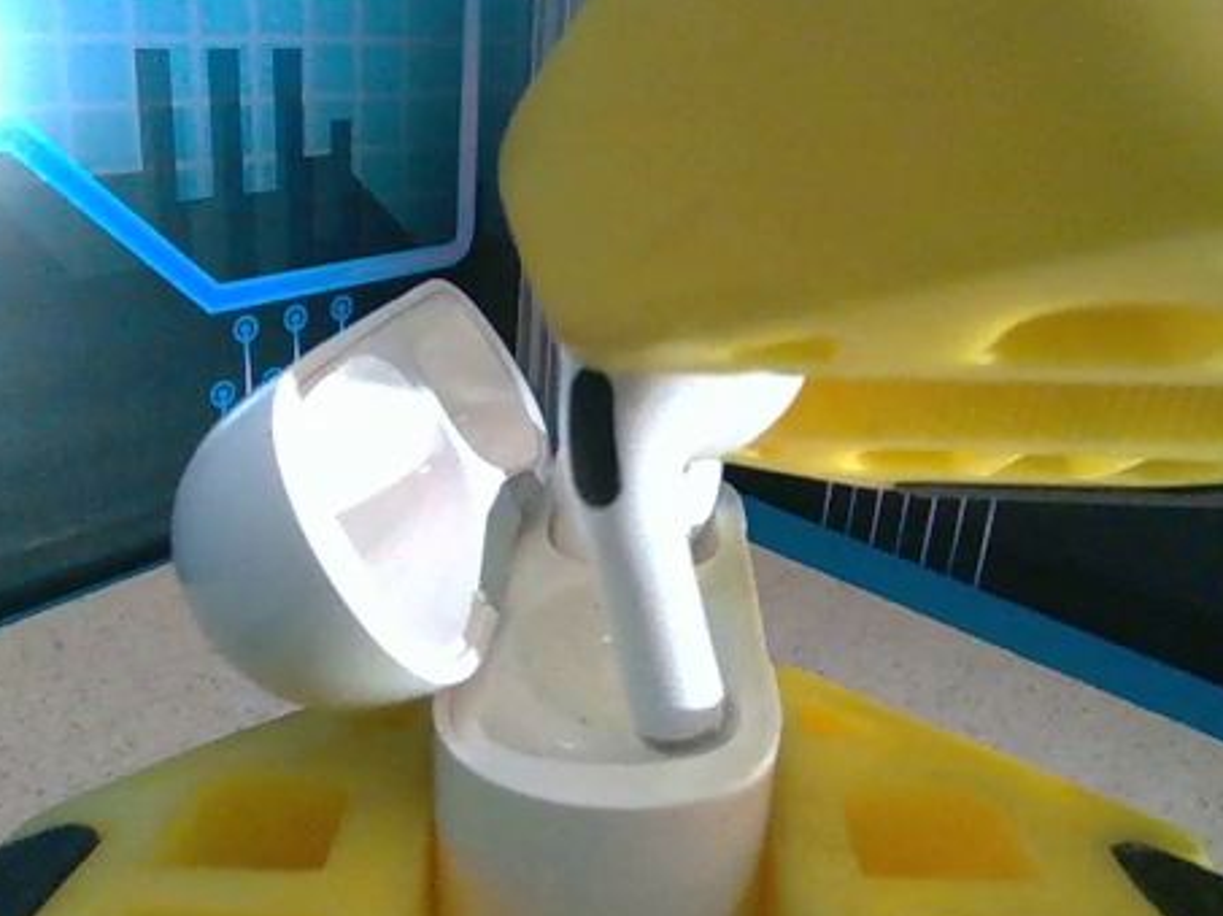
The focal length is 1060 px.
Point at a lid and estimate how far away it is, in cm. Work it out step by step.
Location: (403, 471)
Opposite edges: (281, 373), (469, 670)
Size in the image = sqrt((469 - 281)^2 + (670 - 373)^2) = 352 px
True size ≈ 2.1 cm
Depth = focal length * true size / size in the image = 1060 * 2.1 / 352 = 6.3 cm
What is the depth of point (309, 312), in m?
0.694
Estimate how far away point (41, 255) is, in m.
0.553
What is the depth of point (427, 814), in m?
0.062
